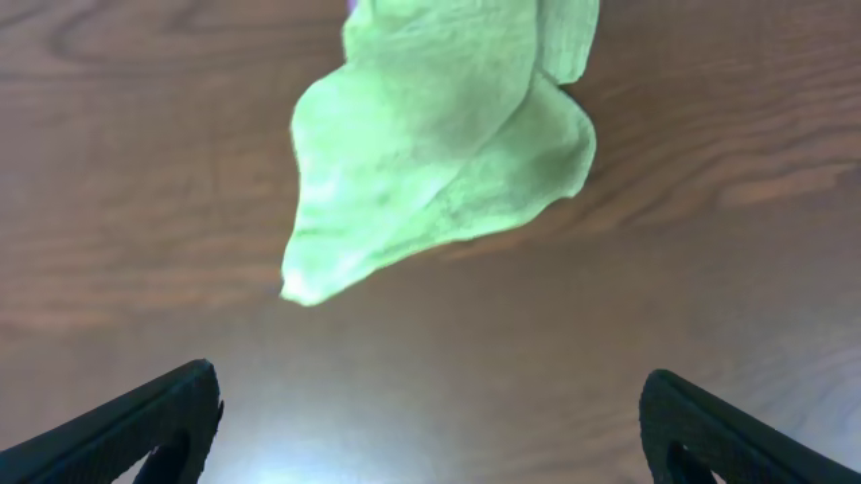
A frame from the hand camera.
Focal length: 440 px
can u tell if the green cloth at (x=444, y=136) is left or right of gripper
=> Right
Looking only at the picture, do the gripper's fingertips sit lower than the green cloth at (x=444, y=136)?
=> Yes
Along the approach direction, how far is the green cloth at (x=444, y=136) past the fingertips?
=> 260 mm
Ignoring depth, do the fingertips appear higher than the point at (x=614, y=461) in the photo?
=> Yes
